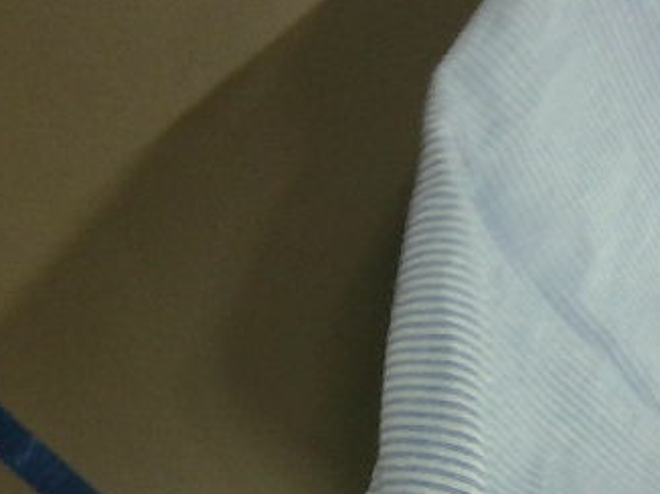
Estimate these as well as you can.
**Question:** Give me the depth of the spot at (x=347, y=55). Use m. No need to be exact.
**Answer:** 0.24m.

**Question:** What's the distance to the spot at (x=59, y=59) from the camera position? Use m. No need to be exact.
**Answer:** 0.22m.

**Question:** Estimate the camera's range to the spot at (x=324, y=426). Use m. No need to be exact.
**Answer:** 0.25m.

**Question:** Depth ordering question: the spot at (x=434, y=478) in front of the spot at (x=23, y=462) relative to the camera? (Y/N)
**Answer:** Y.

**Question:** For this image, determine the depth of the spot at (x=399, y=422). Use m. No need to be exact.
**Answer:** 0.17m.

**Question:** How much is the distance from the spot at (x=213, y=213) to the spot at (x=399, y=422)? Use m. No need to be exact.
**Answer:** 0.08m.

